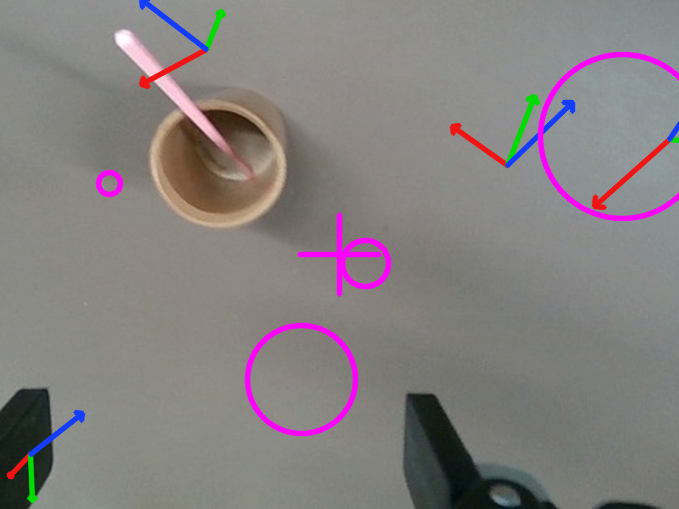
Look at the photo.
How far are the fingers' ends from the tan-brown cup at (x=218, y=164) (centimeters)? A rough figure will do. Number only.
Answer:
33
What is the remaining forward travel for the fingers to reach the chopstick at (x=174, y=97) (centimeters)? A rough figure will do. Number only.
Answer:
21
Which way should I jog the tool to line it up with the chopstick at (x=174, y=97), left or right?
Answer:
left
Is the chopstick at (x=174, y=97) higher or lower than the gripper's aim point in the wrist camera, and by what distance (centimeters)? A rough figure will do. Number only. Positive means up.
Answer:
9
